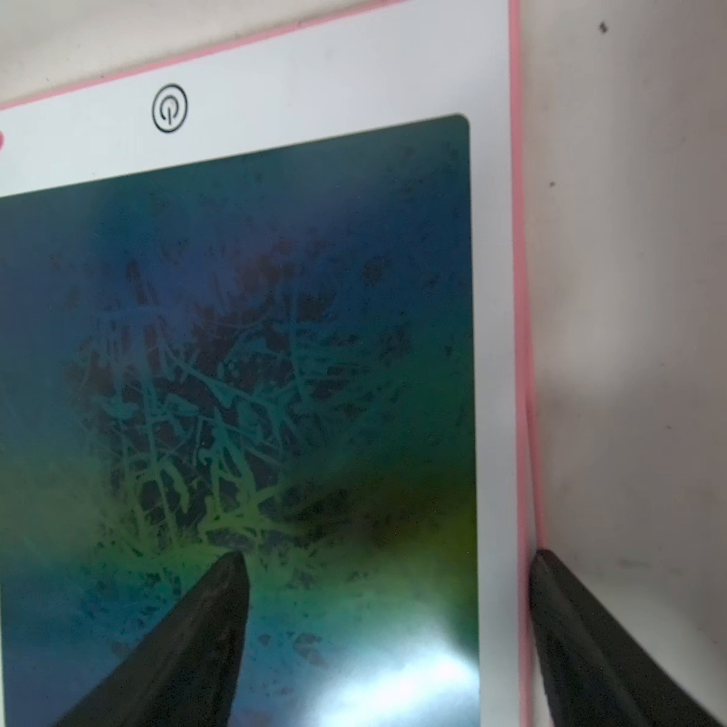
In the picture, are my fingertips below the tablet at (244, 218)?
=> Yes.
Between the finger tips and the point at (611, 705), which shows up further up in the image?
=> The finger tips are further up in the image.
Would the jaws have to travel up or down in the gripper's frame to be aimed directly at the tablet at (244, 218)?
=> Go up.
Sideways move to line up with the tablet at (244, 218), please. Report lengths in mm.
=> It comes to 40 mm to the left.
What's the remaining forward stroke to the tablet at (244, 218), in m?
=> Still 0.05 m.
